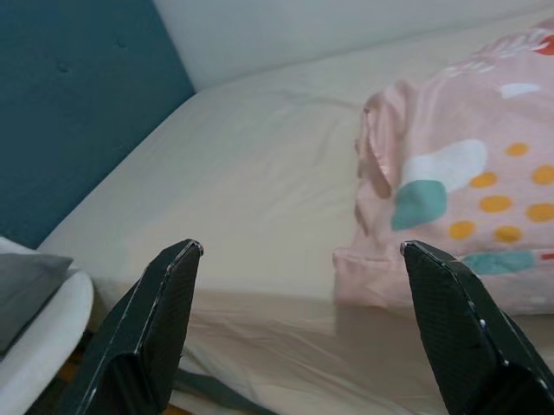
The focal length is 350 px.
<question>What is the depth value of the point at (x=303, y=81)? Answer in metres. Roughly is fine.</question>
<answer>About 0.91 m.</answer>
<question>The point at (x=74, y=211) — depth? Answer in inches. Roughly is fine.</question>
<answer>About 33 in.</answer>
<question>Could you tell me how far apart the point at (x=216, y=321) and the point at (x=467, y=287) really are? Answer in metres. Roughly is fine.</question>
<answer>About 0.43 m.</answer>
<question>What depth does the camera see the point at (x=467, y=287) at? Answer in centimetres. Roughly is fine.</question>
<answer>About 8 cm.</answer>
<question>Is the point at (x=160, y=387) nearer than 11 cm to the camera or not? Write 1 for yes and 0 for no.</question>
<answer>1</answer>
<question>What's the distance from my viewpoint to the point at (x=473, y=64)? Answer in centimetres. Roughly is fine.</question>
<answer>About 36 cm.</answer>
